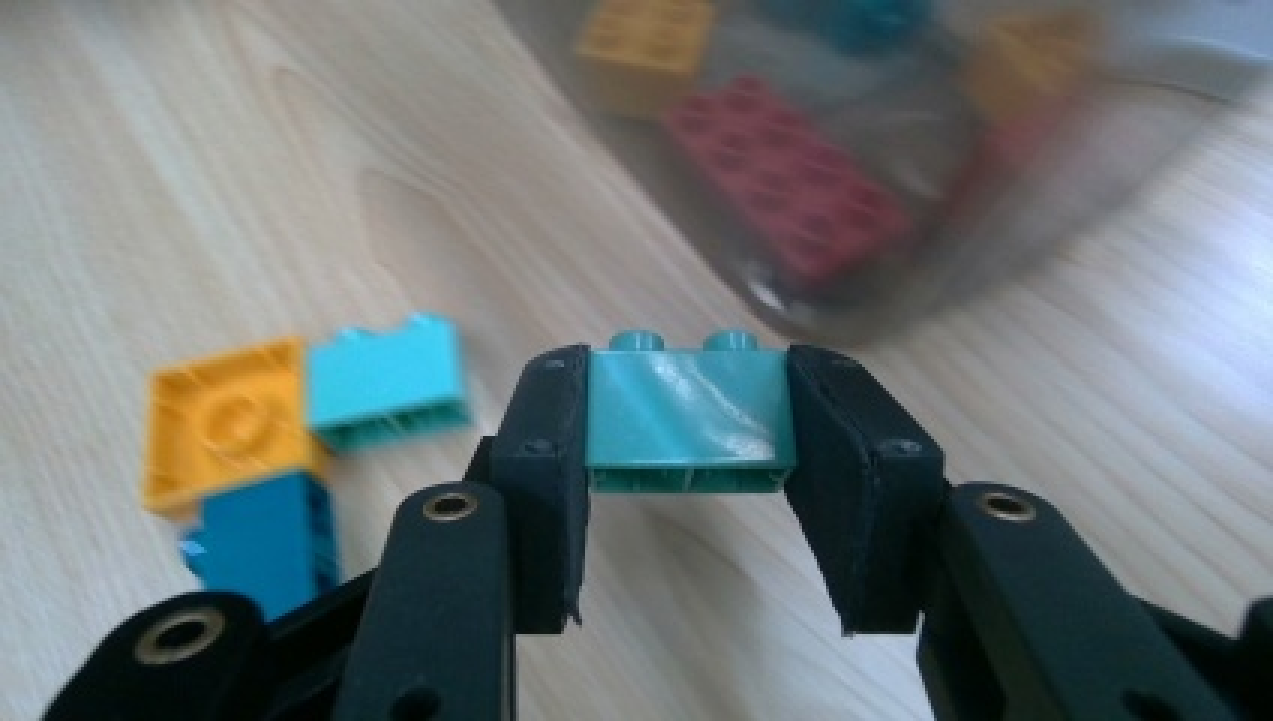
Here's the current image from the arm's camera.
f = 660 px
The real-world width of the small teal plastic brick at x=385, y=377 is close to 2 cm.
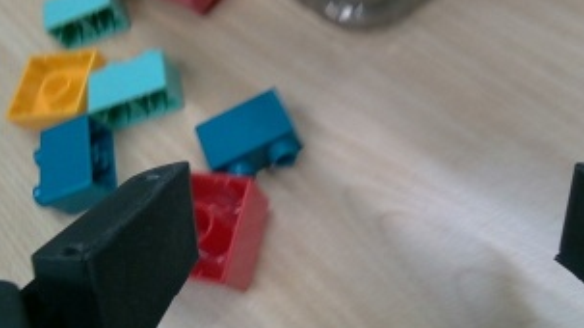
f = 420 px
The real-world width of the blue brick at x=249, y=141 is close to 3 cm.
